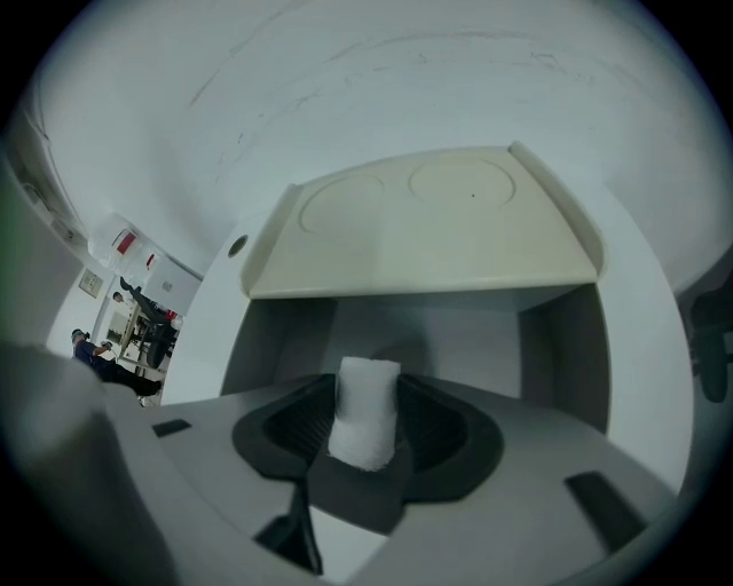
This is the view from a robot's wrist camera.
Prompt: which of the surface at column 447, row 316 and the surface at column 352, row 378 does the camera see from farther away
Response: The surface at column 447, row 316, it's more distant.

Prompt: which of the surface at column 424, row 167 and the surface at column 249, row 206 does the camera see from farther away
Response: The surface at column 249, row 206, it's more distant.

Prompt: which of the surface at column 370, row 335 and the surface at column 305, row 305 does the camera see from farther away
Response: The surface at column 305, row 305, it's more distant.

